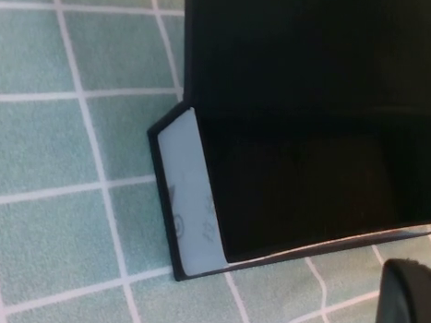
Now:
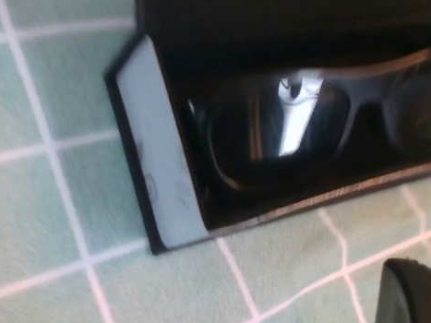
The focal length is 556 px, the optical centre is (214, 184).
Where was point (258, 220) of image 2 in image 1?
[265, 258]
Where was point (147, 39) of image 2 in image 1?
[191, 109]
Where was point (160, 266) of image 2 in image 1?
[180, 290]
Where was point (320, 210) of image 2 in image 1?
[307, 258]
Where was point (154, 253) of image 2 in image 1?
[176, 279]
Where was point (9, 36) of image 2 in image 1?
[79, 94]
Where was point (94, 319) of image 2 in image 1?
out of view
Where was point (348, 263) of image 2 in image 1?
[326, 305]
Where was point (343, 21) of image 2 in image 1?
[338, 110]
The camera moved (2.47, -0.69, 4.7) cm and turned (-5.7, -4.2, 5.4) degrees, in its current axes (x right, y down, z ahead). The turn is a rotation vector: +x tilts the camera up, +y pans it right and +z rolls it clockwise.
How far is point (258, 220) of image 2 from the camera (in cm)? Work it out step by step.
In image 1: (265, 258)
Lens distortion: small
With the camera's turn undone = (265, 258) rotated by (5.7, 4.2, -5.4) degrees = (310, 196)
Disparity in x = 310 − 258 = 52 px
Pixels from centre = 310 − 214 = 96 px
Depth = (focal length × move right − pixels from centre × move ahead) / disparity = (556 × 2.47 − 96 × 4.7) / 52 = (1373.32 − 451.2) / 52 = 922.12 / 52 = 17.7 cm
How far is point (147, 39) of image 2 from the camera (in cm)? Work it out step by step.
In image 1: (191, 109)
Lens distortion: small
With the camera's turn undone = (191, 109) rotated by (5.7, 4.2, -5.4) degrees = (222, 52)
Disparity in x = 222 − 147 = 75 px
Pixels from centre = 222 − 214 = 8 px
Depth = (focal length × move right − pixels from centre × move ahead) / disparity = (556 × 2.47 − 8 × 4.7) / 75 = (1373.32 − 37.6) / 75 = 1335.72 / 75 = 17.8 cm
